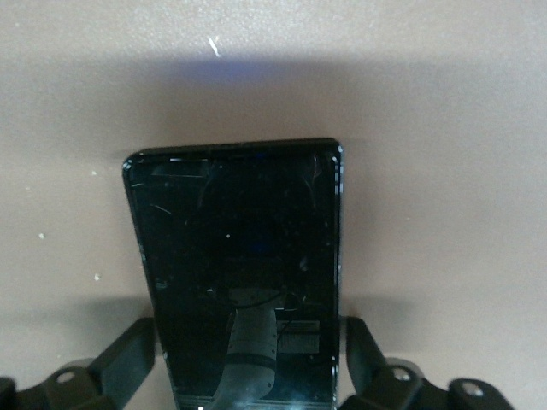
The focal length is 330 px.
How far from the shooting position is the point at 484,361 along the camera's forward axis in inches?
6.06

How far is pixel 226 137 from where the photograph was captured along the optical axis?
11.2cm

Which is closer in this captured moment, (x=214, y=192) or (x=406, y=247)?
(x=214, y=192)

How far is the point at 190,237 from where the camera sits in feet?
0.372

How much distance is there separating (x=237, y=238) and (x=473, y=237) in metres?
0.092

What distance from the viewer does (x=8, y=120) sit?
0.108 metres

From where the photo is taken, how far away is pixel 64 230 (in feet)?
0.405

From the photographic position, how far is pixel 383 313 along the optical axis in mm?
142

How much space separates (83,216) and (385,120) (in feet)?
0.371

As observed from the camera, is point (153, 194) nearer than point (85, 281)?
Yes

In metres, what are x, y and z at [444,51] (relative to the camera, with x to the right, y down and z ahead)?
(0.053, -0.049, 0.103)

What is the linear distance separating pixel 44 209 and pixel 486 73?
0.160m

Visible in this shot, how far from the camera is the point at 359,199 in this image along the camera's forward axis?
4.78 inches

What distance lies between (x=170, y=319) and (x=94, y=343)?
1.85 inches

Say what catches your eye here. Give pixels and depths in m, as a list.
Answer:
- phone (240, 273): 0.118 m

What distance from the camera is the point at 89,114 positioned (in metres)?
0.108

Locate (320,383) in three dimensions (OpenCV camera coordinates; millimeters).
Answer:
(18, 73, 136)
